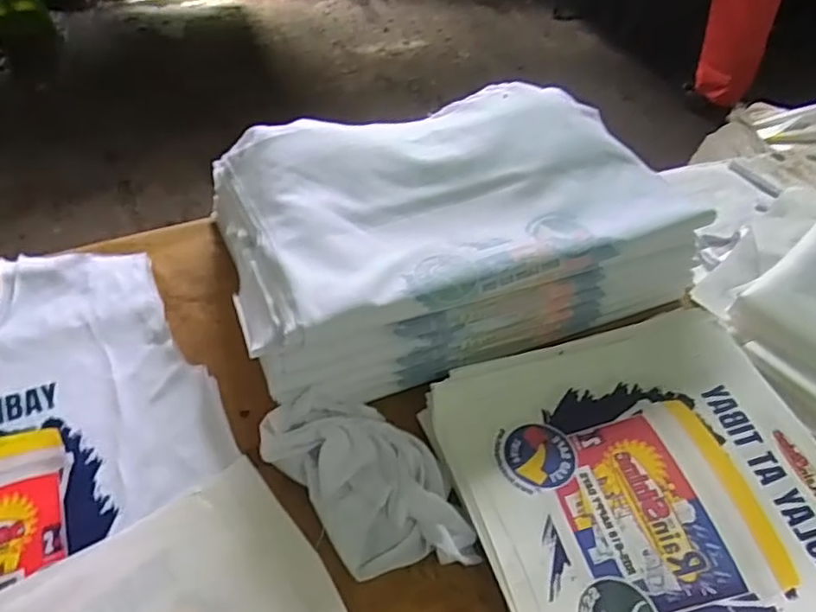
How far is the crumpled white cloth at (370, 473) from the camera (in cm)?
65.5
